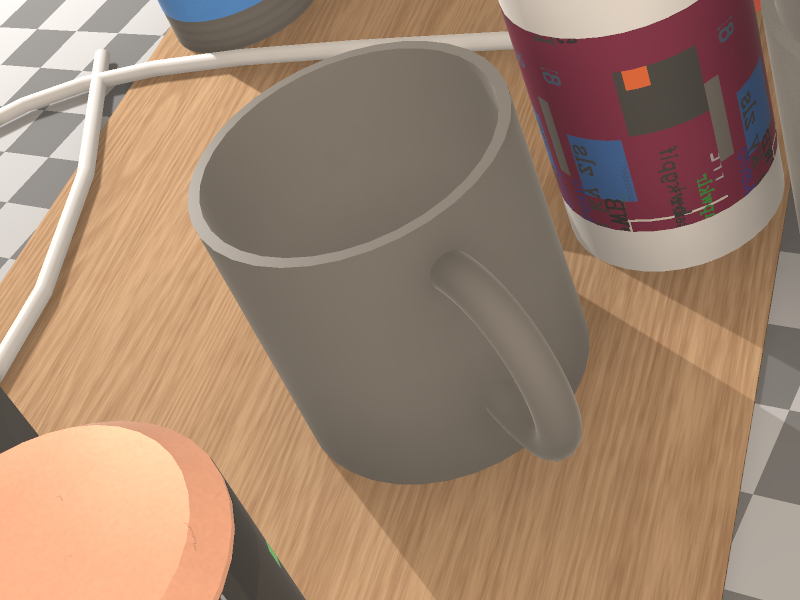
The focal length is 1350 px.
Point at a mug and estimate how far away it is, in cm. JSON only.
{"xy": [394, 292], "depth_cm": 29.4}
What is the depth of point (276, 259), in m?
0.293
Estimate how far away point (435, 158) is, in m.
0.362
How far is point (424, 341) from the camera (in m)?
0.305
